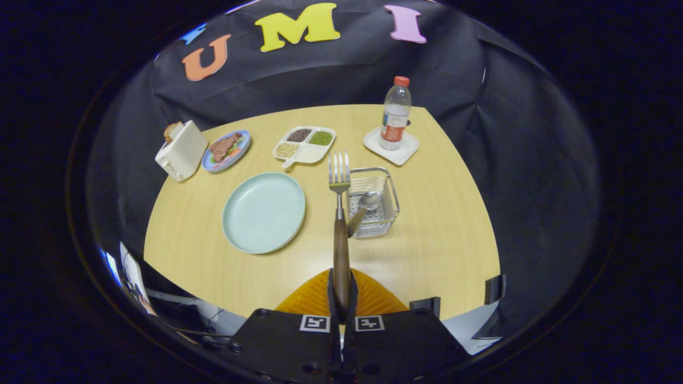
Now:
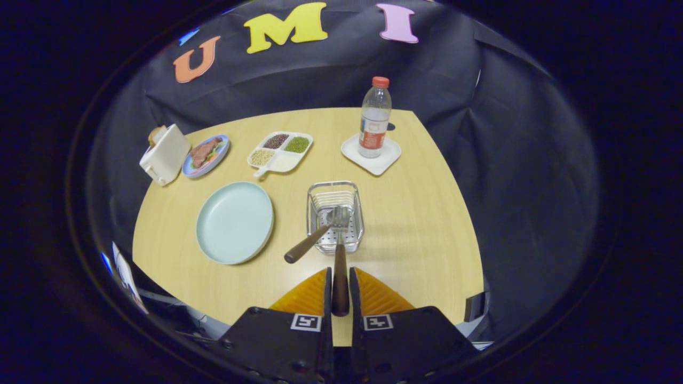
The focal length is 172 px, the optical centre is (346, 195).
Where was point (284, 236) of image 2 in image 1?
[315, 223]
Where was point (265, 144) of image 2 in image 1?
[288, 138]
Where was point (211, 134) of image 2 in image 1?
[229, 130]
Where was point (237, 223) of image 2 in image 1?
[266, 213]
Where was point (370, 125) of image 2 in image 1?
[392, 120]
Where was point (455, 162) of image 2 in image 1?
[466, 157]
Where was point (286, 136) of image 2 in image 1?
[309, 131]
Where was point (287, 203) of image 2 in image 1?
[316, 192]
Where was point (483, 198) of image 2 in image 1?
[493, 191]
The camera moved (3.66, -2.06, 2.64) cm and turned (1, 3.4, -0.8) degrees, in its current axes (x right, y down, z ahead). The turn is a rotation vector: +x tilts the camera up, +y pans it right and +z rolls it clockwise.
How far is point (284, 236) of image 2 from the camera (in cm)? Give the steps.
Same point in image 1: (315, 223)
Lens distortion: too large to triangulate
Depth ≈ 30.4 cm
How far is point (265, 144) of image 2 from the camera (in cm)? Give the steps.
Same point in image 1: (288, 138)
Lens distortion: too large to triangulate
Depth ≈ 44.4 cm
